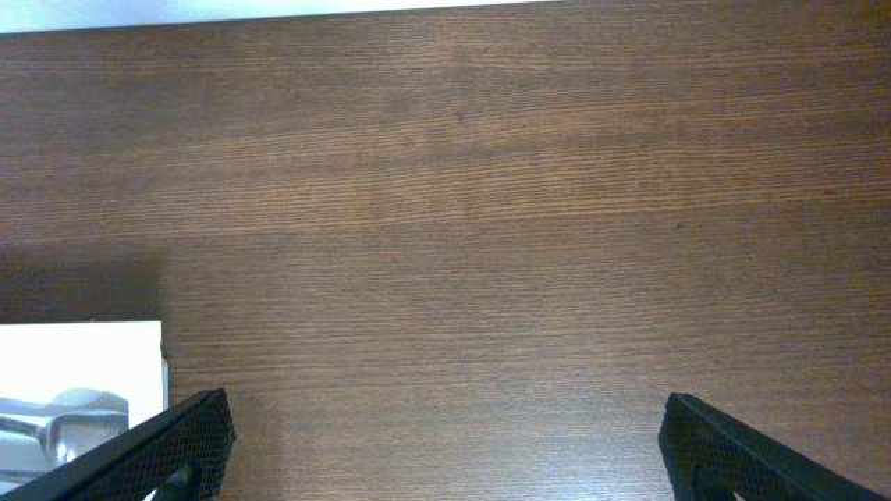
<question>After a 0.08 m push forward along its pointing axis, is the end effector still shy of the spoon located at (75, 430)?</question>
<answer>yes</answer>
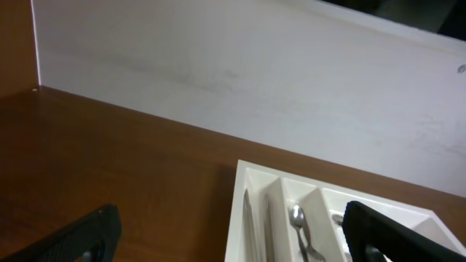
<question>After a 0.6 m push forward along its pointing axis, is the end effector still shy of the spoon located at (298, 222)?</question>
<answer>no</answer>
